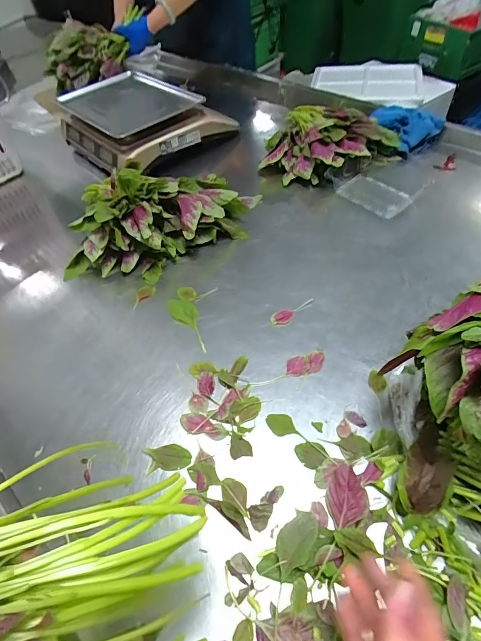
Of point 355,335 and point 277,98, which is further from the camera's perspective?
point 277,98

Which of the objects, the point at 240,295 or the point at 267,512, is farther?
the point at 240,295

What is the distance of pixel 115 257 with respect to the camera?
69.4 cm

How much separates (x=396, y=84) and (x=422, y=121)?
4.305 ft

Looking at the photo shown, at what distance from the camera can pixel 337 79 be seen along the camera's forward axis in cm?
194.3

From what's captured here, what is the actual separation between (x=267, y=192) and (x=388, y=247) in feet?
1.00

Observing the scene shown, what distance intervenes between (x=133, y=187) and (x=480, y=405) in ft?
2.08

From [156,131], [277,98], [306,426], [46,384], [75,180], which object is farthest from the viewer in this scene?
[277,98]

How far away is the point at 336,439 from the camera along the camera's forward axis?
18.37 inches

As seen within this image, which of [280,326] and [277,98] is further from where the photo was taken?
[277,98]

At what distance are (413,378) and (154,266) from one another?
18.27 inches

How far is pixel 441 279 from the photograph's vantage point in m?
0.63

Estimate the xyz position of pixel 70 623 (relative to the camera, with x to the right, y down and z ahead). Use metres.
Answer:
(-0.103, 0.183, 0.224)

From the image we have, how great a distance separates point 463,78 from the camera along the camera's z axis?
2.12 m

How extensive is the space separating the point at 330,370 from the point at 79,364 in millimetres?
374

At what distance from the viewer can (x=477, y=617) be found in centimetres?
35.1

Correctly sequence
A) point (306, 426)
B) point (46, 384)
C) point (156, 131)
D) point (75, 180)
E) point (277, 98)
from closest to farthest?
1. point (306, 426)
2. point (46, 384)
3. point (156, 131)
4. point (75, 180)
5. point (277, 98)

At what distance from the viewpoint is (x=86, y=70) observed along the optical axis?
950 millimetres

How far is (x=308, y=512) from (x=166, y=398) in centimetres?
23.1

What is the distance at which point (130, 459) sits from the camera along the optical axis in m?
0.47

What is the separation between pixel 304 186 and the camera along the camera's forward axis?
0.80 metres

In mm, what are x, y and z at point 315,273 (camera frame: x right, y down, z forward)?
(131, -82, 646)

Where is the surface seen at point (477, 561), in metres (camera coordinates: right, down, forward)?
(0.233, 0.237, 0.363)
